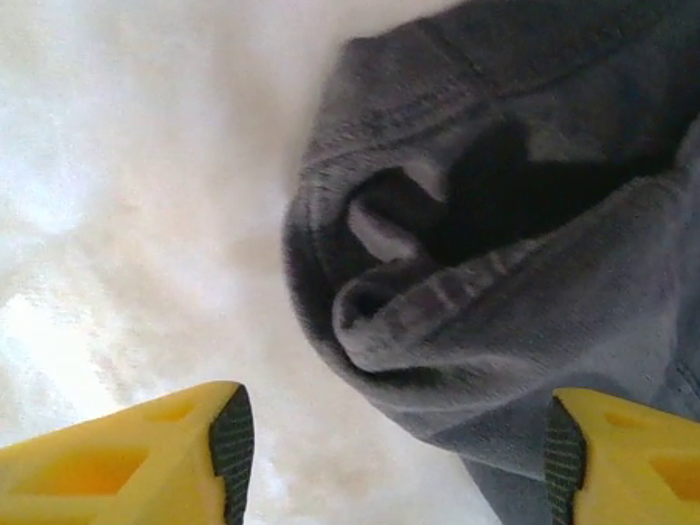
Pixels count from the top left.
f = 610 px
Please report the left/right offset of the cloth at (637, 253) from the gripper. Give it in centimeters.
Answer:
4.5 to the right
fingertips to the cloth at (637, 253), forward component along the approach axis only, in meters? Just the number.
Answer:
0.030
